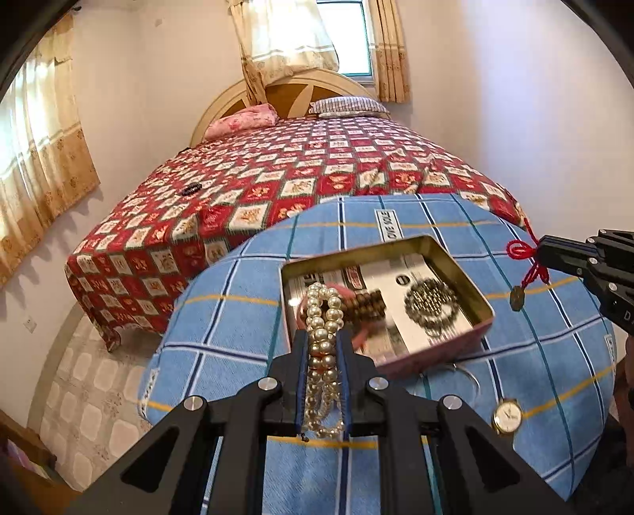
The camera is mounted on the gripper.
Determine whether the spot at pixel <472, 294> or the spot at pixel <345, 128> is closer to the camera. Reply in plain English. The spot at pixel <472, 294> is the nearer one.
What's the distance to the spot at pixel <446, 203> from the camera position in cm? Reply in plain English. The depth is 41.0 centimetres.
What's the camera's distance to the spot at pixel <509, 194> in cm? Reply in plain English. The camera is 52.9 centimetres from the spot at pixel <509, 194>.
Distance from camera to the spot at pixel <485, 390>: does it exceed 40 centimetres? no
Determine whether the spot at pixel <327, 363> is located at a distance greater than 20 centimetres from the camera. no
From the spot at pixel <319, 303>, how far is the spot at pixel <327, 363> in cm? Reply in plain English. 4.8 centimetres or so.
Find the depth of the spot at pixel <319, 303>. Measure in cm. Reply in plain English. Roughly 15.7 centimetres.
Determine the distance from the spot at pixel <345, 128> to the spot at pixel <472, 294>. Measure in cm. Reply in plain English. Somewhere around 130.7 centimetres.
